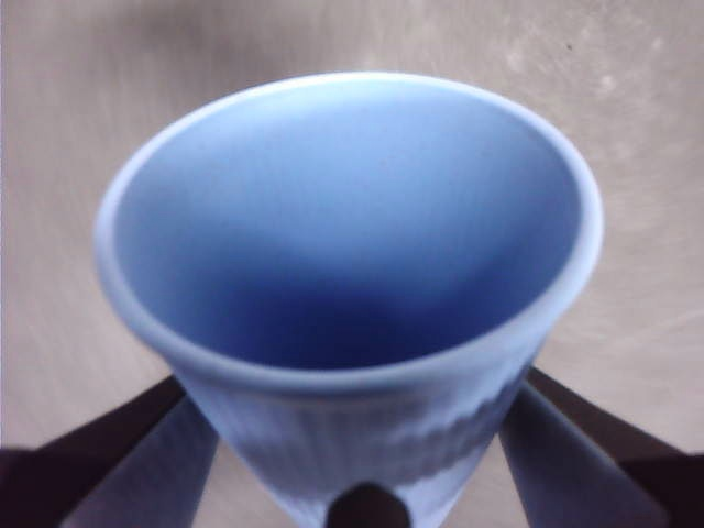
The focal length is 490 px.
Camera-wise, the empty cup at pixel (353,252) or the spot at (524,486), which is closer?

The spot at (524,486).

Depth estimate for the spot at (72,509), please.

Approximately 2.6 in.

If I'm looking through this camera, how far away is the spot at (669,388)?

Approximately 12.4 in.

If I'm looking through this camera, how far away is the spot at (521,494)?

Approximately 4.4 in.

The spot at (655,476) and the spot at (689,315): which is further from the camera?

The spot at (689,315).

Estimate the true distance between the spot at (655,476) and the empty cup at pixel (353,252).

Approximately 3.3 in.

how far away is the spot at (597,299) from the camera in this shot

Approximately 11.8 in.

